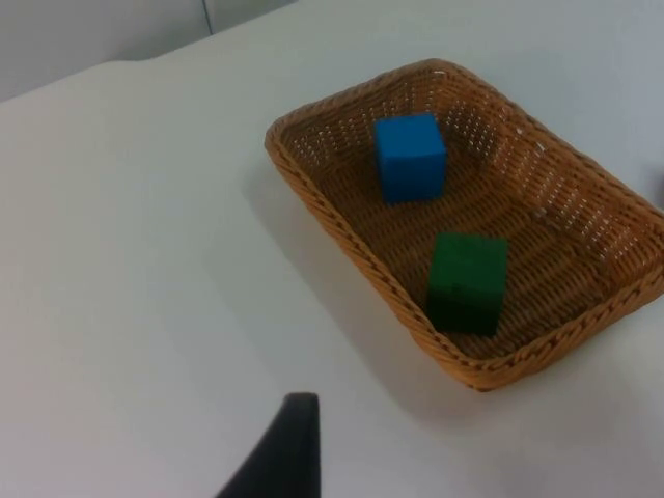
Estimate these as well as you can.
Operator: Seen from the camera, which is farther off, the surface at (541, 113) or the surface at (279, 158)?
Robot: The more distant is the surface at (541, 113).
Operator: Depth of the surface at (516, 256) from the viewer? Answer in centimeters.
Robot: The surface at (516, 256) sits about 49.3 cm away.
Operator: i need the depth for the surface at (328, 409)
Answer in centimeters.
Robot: Its depth is about 42.8 cm.
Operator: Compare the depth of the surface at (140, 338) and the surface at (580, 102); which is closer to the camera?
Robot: It looks like the surface at (140, 338) is nearer.
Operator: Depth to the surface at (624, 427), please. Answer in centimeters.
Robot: I'd say 41.1 cm.
